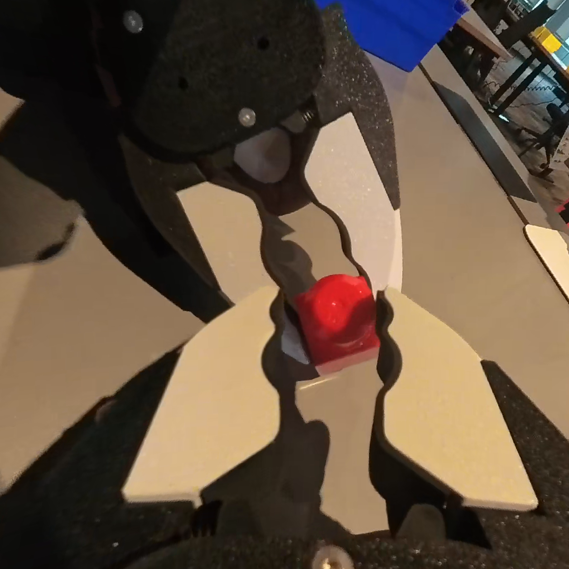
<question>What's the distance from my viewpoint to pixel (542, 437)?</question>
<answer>It's about 0.063 metres away.</answer>
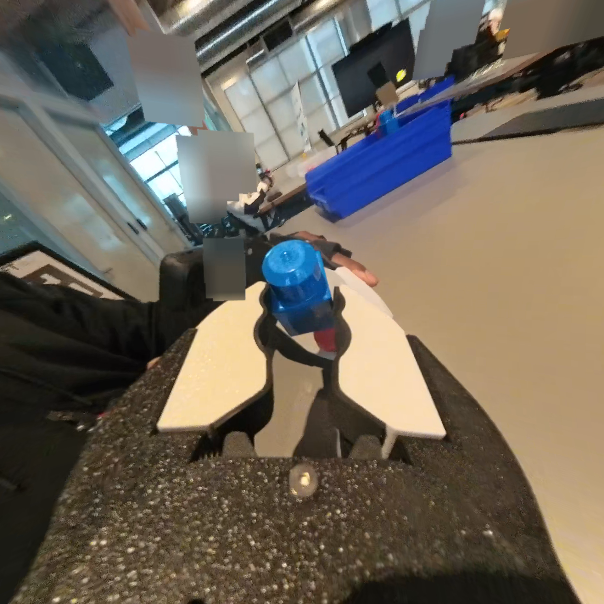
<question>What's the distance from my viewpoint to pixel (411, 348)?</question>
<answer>It's about 0.085 metres away.</answer>
